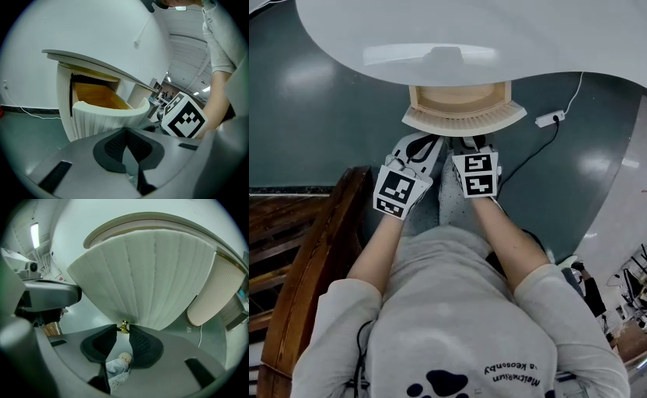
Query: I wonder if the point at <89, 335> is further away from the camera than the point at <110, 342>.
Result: no
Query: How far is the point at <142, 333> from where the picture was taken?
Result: I'd estimate 7.3 cm.
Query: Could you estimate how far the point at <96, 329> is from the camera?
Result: Somewhere near 7.5 cm.
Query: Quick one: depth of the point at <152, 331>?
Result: 7.4 cm, roughly.
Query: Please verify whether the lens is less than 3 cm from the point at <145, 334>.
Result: no
